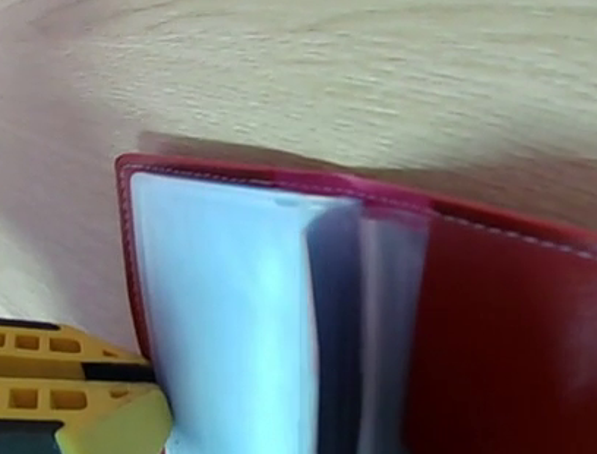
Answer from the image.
- Figure out the depth difference between the card at [331, 381] and the closer red cover at [577, 396]
- By about 1.1 inches.
- I'd like to know the distance between the surface at [305, 375] and the red cover at [577, 396].
- About 2.1 inches.
- How far away does the surface at [278, 422] sit from the point where this was shot?
- 5.0 inches, roughly.
- Compute the depth of the surface at [520, 214] in camera coordinates.
- Maybe 3.6 inches.
- Which has the larger depth value, the surface at [305, 375] or the surface at [98, 289]?
- The surface at [98, 289] is the farther one.
- Camera-to-surface at [44, 443] range?
- The depth is 4.9 inches.
- Camera-to-surface at [211, 296] range?
- 5.4 inches.
- Estimate the camera's range to the surface at [414, 429].
- The camera is 4.2 inches from the surface at [414, 429].
